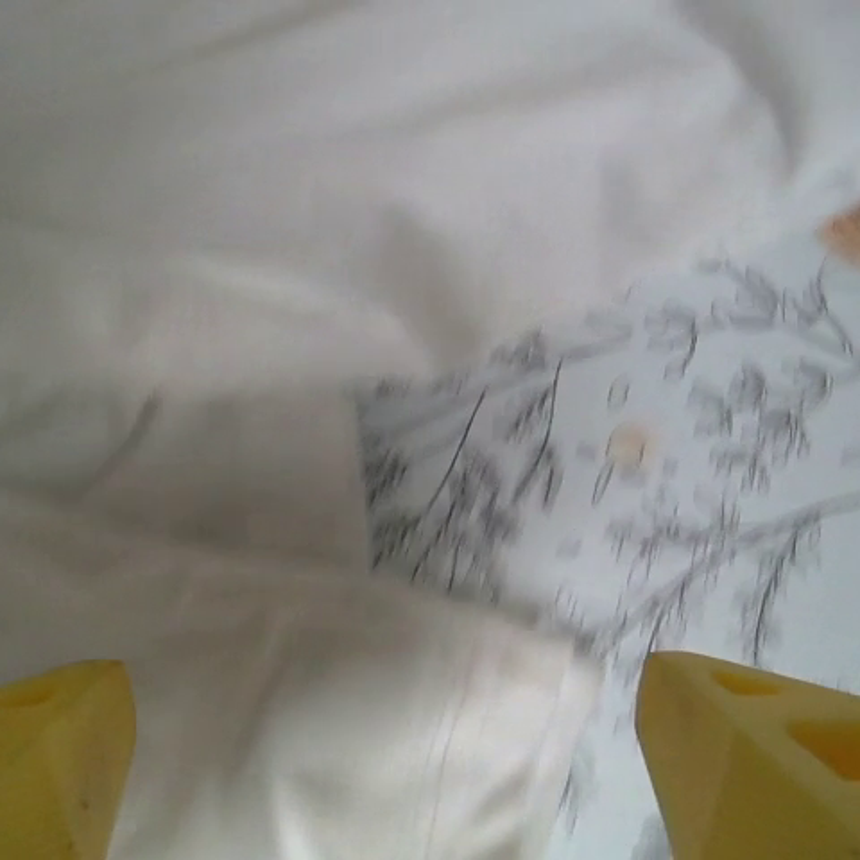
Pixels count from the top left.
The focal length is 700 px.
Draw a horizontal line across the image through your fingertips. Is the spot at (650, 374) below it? no
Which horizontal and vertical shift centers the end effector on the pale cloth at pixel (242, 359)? 33 mm left, 15 mm up
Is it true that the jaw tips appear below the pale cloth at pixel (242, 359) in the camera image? yes
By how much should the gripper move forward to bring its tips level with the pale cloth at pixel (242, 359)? 86 mm
